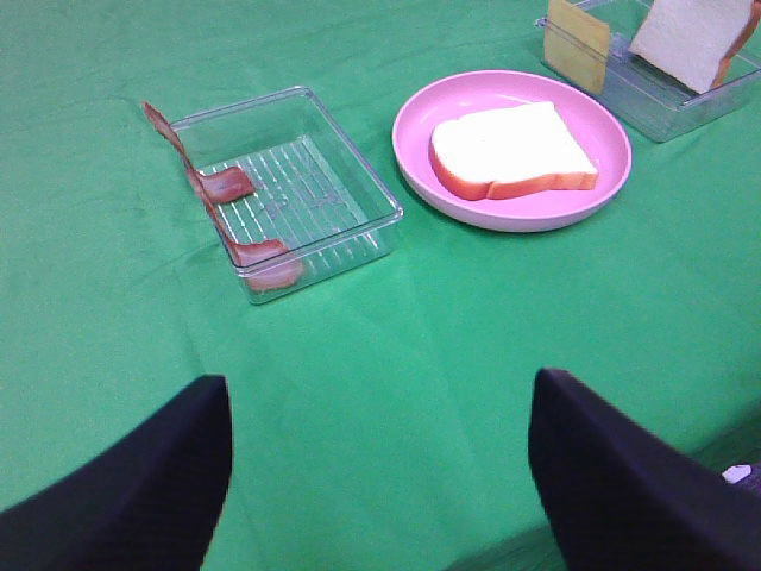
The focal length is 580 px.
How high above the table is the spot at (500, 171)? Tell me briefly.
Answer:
It's 2.7 cm up.
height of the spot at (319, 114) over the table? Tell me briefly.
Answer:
Its height is 4.3 cm.
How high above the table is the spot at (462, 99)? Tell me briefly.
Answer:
It's 1.7 cm up.
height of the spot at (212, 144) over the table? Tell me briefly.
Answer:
It's 1.8 cm up.
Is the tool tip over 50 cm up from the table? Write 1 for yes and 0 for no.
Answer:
0
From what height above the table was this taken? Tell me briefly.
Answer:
The camera is at 35.9 cm.
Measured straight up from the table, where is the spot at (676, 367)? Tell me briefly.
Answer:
Its height is 0.0 cm.
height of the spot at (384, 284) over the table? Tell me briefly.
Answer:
It's 0.0 cm up.
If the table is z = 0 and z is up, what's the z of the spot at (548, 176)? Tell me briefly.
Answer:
Its height is 2.2 cm.
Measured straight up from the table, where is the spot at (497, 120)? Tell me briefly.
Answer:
Its height is 2.8 cm.
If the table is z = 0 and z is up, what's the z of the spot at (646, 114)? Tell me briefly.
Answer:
Its height is 1.7 cm.
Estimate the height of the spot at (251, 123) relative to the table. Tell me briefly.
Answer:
It's 2.8 cm up.
